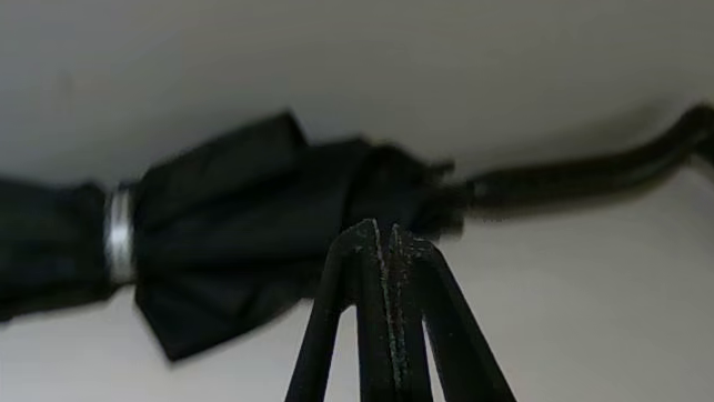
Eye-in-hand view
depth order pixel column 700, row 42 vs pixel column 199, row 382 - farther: pixel column 700, row 42
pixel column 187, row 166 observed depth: 33 cm
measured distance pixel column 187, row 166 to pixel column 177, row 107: 4 cm
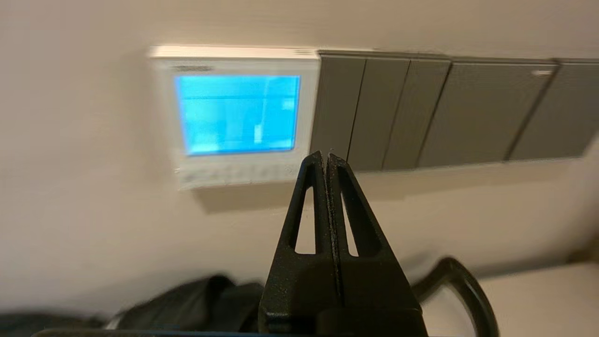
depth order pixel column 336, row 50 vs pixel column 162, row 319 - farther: pixel column 162, row 319
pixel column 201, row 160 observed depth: 19 cm
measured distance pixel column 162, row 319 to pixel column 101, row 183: 12 cm
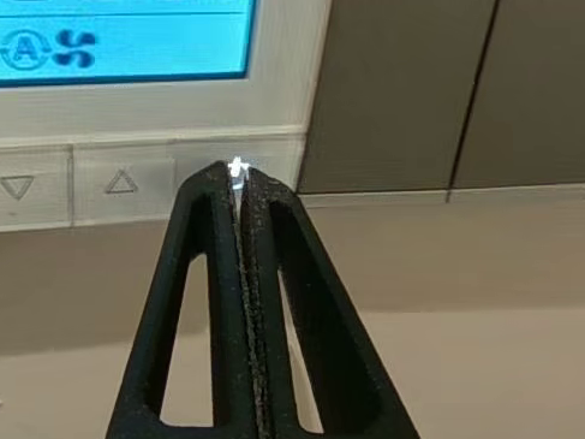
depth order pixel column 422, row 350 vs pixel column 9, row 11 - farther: pixel column 422, row 350
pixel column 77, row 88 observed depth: 11 cm
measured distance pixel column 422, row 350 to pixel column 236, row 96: 10 cm
